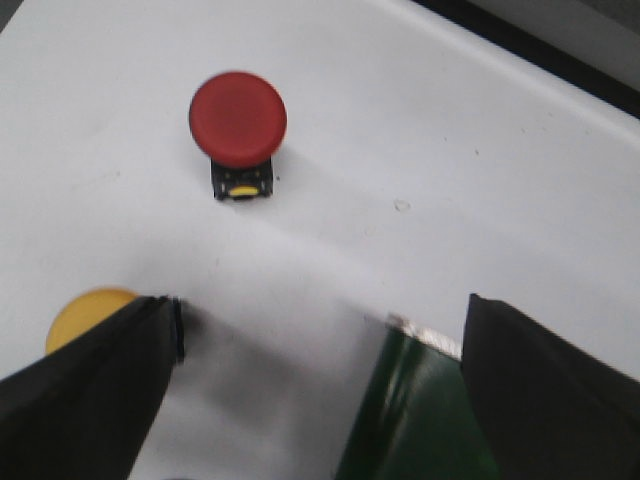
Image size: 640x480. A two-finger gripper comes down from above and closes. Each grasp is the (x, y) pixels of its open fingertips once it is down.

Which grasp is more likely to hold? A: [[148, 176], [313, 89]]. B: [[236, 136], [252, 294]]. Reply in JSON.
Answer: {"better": "A", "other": "finger_hits_object"}

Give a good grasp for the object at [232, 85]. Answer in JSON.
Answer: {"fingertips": [[170, 145], [306, 137]]}

